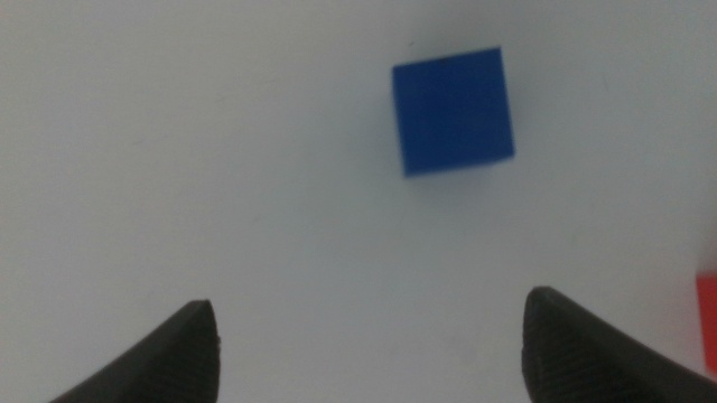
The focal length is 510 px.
Give your best guess for how wide the blue cube @ (454, 111) is. (in cm) Just the number.
Answer: 4.9
How far is the blue cube @ (454, 111) from where the picture was taken? (in cm) Just the number.
Answer: 22.5
